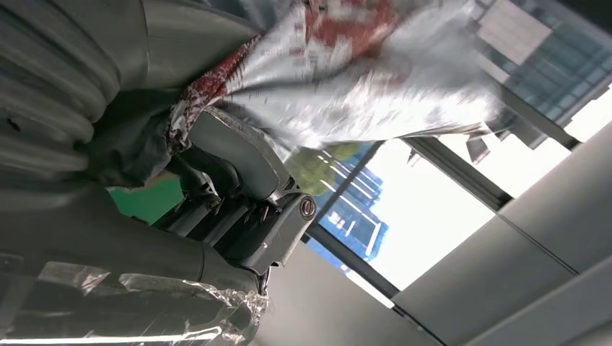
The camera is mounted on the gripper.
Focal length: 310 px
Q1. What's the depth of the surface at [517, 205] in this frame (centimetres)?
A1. The surface at [517, 205] appears at a camera distance of 177.0 centimetres.

